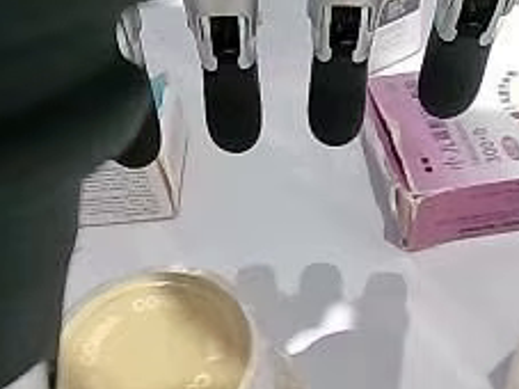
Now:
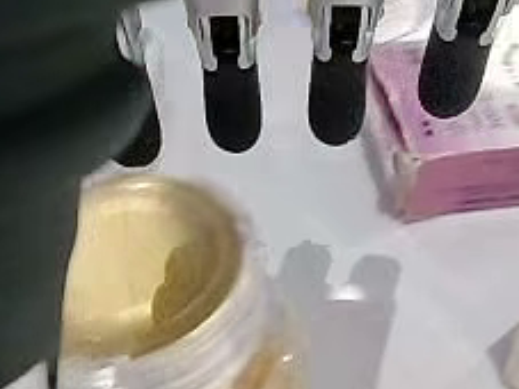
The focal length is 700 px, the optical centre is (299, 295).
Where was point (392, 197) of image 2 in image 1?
[396, 227]
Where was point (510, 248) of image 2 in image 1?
[510, 272]
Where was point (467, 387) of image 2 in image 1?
out of view
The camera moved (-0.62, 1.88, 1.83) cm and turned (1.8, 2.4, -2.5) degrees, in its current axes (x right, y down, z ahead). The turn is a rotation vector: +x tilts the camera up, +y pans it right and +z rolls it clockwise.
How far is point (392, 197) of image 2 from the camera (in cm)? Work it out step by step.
In image 1: (396, 227)
Lens distortion: small
Without the rotation = (396, 227) rotated by (-1.8, -2.4, 2.5) degrees = (368, 253)
Shift in y = 253 - 197 = 56 px
Pixels from centre = 253 - 295 = -42 px
Depth = (focal length × move down - pixels from centre × move ahead) / shift = (700 × 1.88 - (-42) × 1.83) / 56 = (1316 - (-76.86)) / 56 = 1392.86 / 56 = 24.9 cm
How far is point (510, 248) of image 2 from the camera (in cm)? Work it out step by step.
In image 1: (510, 272)
Lens distortion: small
Without the rotation = (510, 272) rotated by (-1.8, -2.4, 2.5) degrees = (479, 303)
Shift in y = 303 - 248 = 55 px
Pixels from centre = 303 - 295 = 8 px
Depth = (focal length × move down - pixels from centre × move ahead) / shift = (700 × 1.88 - 8 × 1.83) / 55 = (1316 - 14.64) / 55 = 1301.36 / 55 = 23.7 cm
